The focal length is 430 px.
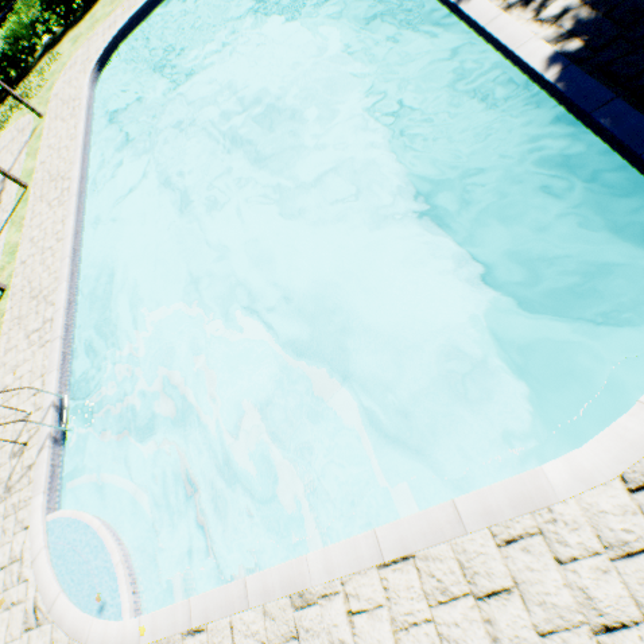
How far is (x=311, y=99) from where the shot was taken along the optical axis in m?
12.5

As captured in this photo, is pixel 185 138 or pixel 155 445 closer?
pixel 155 445

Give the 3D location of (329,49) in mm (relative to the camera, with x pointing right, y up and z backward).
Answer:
(195, 8437, -13261)

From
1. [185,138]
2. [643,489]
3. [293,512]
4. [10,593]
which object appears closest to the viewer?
[643,489]

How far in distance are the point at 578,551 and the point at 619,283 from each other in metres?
4.00

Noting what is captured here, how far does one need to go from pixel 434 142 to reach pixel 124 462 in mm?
8827

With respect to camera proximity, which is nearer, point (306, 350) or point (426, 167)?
point (306, 350)

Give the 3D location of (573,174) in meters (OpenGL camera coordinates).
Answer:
(3.69, 2.18, -6.55)

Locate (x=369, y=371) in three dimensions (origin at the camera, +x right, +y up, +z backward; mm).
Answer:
(801, -847, -7482)

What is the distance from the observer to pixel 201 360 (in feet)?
30.3

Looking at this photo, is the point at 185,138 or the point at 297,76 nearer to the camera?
the point at 297,76

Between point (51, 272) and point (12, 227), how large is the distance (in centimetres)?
481

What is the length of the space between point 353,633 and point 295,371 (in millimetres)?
4357

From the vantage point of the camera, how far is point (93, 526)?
651cm

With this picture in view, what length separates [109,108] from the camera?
53.7 feet

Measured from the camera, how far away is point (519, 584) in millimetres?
3676

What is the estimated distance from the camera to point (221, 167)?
13.5m

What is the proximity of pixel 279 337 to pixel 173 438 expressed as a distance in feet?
9.31

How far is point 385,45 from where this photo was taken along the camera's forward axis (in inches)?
461

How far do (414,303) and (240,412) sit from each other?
3591 mm

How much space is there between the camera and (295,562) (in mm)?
4609

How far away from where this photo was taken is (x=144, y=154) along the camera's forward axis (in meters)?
17.0

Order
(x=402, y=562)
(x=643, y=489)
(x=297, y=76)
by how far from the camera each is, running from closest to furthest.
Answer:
(x=643, y=489)
(x=402, y=562)
(x=297, y=76)
